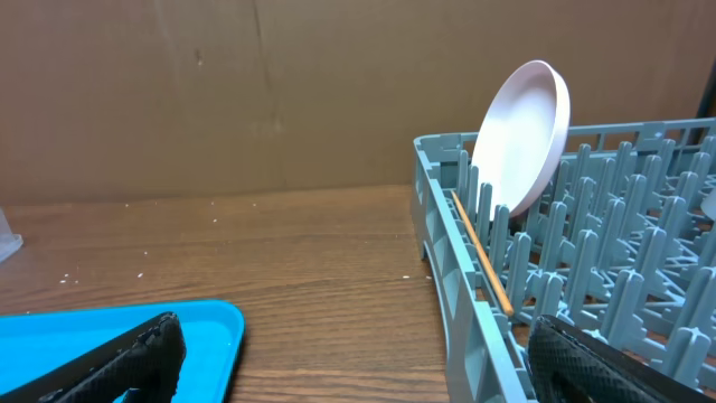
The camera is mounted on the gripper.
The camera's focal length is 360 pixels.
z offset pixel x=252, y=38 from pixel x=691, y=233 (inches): 5.1
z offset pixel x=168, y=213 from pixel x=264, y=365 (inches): 11.4
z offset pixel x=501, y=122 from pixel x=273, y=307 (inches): 3.7
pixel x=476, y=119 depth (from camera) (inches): 23.0
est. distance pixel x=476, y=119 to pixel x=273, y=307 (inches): 16.7
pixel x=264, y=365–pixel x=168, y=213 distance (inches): 15.4
